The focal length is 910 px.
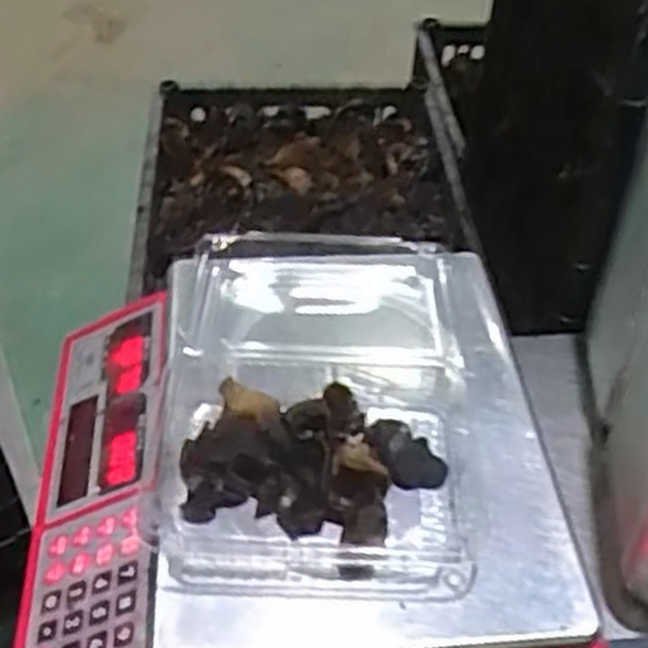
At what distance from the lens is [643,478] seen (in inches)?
21.99

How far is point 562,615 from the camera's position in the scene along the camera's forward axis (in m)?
0.450

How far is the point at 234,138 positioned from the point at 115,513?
0.771m

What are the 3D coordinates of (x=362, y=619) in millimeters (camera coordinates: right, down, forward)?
(19, 145, 449)

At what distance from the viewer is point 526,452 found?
20.37 inches

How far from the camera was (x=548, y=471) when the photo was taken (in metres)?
0.507

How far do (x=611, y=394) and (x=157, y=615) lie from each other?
0.352 metres

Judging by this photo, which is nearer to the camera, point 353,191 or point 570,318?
point 570,318

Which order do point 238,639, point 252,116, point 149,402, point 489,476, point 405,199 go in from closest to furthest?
1. point 238,639
2. point 489,476
3. point 149,402
4. point 405,199
5. point 252,116

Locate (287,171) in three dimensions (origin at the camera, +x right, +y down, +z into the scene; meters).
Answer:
(-0.045, -0.188, 1.109)

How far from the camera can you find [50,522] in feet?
1.850

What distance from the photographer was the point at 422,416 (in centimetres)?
53.9

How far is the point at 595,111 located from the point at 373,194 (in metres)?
0.436

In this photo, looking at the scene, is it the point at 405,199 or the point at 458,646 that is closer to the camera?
the point at 458,646

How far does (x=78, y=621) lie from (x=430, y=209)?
694 millimetres

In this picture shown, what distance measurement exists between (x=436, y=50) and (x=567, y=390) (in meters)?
0.955

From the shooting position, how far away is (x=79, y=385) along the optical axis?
2.088 feet

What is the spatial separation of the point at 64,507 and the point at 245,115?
807 mm

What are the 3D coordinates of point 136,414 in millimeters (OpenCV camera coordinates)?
(-122, 59, 595)

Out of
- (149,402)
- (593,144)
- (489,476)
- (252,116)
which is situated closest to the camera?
(489,476)

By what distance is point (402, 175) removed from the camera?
1.115 m

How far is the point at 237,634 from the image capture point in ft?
1.454

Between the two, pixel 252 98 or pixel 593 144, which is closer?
pixel 593 144
